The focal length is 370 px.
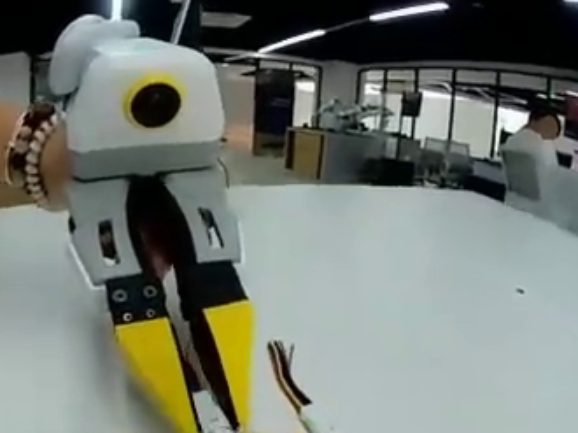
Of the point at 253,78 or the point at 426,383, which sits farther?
the point at 253,78

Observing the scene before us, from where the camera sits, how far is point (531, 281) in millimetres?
387

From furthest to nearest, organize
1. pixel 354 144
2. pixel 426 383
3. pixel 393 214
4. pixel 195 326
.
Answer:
1. pixel 354 144
2. pixel 393 214
3. pixel 426 383
4. pixel 195 326

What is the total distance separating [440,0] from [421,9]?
319mm

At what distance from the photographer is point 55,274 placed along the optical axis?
0.933 feet

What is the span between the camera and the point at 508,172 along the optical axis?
2053 millimetres

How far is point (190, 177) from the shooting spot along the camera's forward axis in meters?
0.189

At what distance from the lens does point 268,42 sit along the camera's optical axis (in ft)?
19.089

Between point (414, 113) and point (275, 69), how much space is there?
96.17 inches

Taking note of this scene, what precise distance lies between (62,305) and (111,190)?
0.436ft

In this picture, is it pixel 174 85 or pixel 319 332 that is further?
pixel 319 332

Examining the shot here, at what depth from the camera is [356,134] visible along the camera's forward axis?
522.3 cm

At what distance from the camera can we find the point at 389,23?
526.5 cm

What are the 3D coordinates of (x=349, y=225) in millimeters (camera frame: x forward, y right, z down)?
(518, 85, 11)

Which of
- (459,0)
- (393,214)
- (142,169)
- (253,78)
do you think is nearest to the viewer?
(142,169)

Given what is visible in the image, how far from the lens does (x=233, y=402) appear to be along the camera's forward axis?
0.123 metres

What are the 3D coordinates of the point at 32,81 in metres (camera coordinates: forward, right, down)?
(4.607, -3.881, -2.364)

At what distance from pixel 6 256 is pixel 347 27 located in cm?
621.9

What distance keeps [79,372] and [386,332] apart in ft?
0.674

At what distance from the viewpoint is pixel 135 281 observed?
14.0cm

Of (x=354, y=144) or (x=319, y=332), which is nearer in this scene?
(x=319, y=332)

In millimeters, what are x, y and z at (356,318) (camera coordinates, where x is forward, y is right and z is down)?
(269, 52, 74)

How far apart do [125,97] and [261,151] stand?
6045 mm
